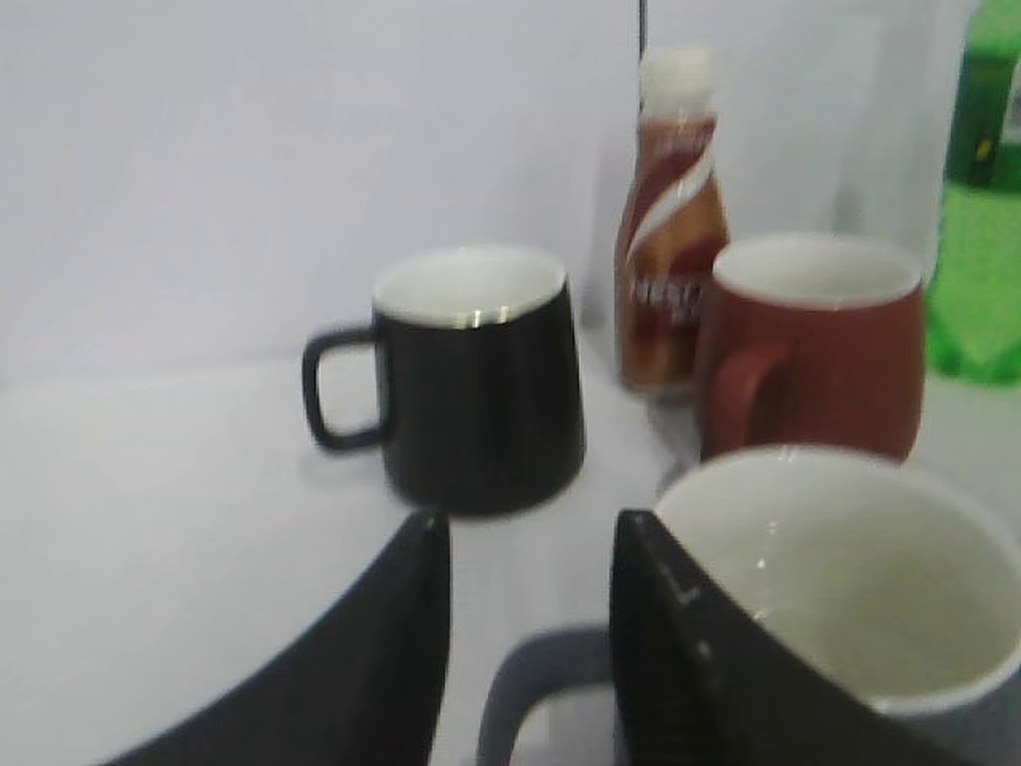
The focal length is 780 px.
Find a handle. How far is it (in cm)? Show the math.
Pixel: (736, 390)
Endpoints: (711, 452), (762, 345)
Size in the image = sqrt((762 - 711)^2 + (452 - 345)^2) = 119 px
Physical size: about 4.3 cm
Distance from the camera = focal length * physical size / size in the image = 780 * 4.3 / 119 = 28.2 cm
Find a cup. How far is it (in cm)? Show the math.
Pixel: (480, 431)
Endpoints: (305, 401), (578, 367)
Size in the image = sqrt((578 - 305)^2 + (401 - 367)^2) = 275 px
Physical size: about 11.0 cm
Distance from the camera = focal length * physical size / size in the image = 780 * 11.0 / 275 = 31.2 cm
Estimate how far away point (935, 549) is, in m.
0.178
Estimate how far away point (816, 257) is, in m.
0.342
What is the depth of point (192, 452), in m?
0.378
